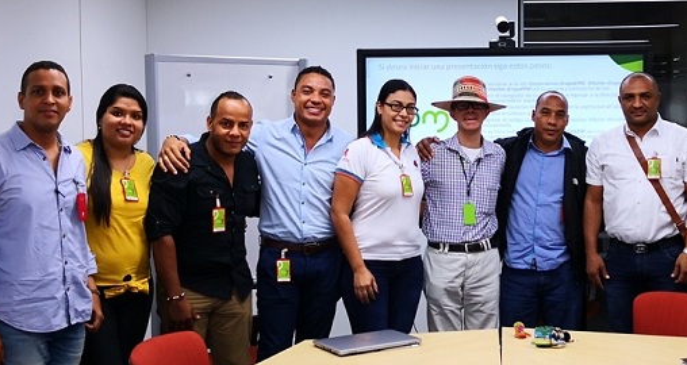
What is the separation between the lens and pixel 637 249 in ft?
12.7

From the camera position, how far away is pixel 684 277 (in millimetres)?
3779

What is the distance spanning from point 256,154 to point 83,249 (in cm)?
102

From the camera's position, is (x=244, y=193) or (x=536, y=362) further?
(x=244, y=193)

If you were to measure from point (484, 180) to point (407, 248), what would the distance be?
21.8 inches

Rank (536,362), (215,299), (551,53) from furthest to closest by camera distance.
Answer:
1. (551,53)
2. (215,299)
3. (536,362)

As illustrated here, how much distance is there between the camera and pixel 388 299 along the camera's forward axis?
12.4 ft

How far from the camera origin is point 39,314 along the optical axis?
2.93 metres

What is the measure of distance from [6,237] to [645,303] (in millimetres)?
2788

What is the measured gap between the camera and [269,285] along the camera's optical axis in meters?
3.70

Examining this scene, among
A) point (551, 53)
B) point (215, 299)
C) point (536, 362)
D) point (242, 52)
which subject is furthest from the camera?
point (242, 52)

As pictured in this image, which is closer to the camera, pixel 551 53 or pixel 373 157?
pixel 373 157

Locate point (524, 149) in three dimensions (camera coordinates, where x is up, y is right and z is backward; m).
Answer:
(0.18, 0.96, -4.04)

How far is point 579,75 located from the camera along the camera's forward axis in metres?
5.47

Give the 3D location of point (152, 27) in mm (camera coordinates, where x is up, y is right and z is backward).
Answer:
(1335, -1648, -6705)

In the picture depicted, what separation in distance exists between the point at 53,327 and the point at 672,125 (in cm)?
312

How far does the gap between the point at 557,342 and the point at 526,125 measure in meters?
2.96

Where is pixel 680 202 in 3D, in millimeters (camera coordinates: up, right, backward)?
(-100, 1730, -3844)

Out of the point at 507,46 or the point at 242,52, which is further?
the point at 242,52

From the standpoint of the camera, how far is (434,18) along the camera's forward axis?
255 inches

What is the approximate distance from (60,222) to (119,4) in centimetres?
354

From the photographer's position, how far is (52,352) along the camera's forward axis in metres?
3.08

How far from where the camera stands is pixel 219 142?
3.56 metres
